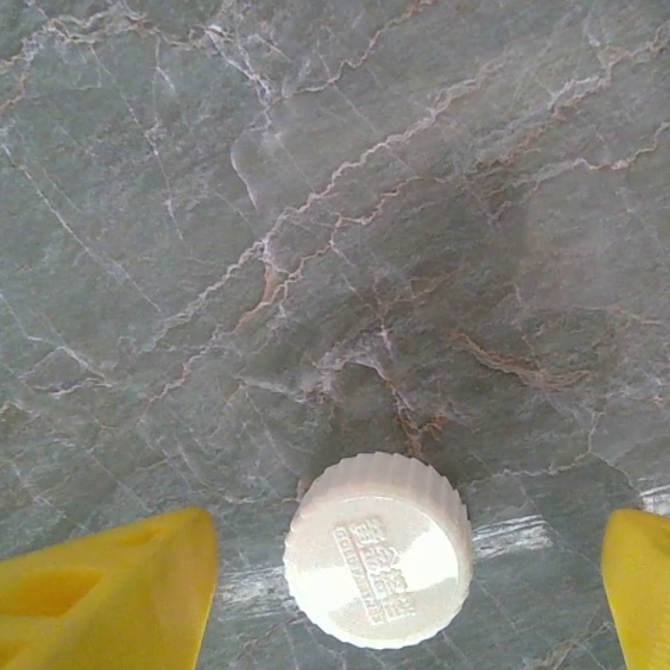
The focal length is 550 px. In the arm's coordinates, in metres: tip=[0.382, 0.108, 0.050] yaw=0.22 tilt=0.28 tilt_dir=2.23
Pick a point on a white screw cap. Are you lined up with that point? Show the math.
White screw cap: at (378, 549)
Spot straight below the gripper: (421, 481)
Error right in the image ~ -0.009 m
Error up in the image ~ -0.014 m
Image right, in the arm's axes = (cos(yaw), sin(yaw)) = (cos(0.22), sin(0.22)) = (0.976, 0.218)
Image up, in the arm's axes = (-sin(yaw), cos(yaw)) = (-0.218, 0.976)
Move = error right * image right + error up * image up = -0.009 * (0.976, 0.218) + (-0.014) * (-0.218, 0.976) = (-0.006, -0.016) m
Goal = tip + move = (0.382, 0.108) + (-0.006, -0.016) = (0.376, 0.092) m
Distance to move = sqrt((-0.006)**2 + (-0.016)**2) = 0.017 m
Lined up (within 0.02 m)? 0.017 < 0.02, so yes
